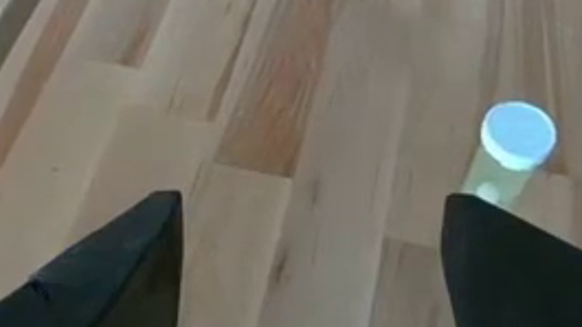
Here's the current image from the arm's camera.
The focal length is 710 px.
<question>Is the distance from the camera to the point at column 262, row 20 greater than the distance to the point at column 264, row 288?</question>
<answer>yes</answer>
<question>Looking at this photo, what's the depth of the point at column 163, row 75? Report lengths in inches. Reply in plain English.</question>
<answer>About 14.2 inches.</answer>
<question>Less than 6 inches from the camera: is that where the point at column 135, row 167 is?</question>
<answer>no</answer>
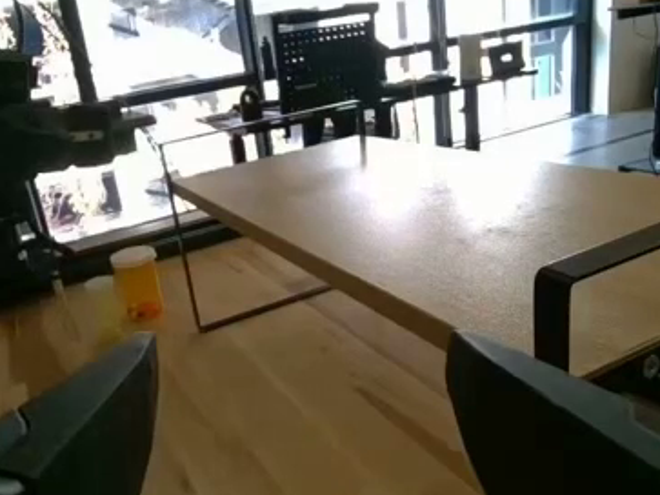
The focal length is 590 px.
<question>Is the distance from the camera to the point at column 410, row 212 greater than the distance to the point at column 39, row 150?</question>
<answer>no</answer>
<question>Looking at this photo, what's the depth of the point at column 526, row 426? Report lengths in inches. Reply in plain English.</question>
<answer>About 3.3 inches.</answer>
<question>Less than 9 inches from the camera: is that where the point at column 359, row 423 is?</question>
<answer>no</answer>
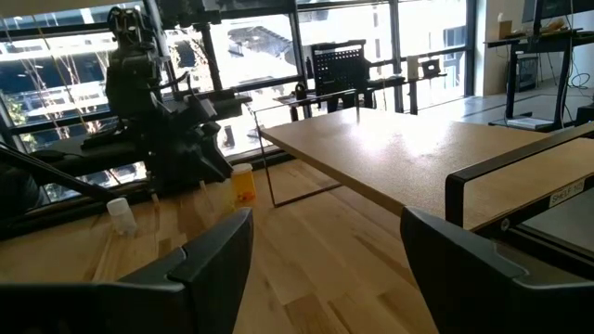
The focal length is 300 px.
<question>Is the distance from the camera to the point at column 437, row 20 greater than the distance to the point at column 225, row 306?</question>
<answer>yes</answer>
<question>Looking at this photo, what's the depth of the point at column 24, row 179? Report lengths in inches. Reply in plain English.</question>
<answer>About 27.3 inches.</answer>
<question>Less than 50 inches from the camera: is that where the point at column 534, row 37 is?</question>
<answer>no</answer>
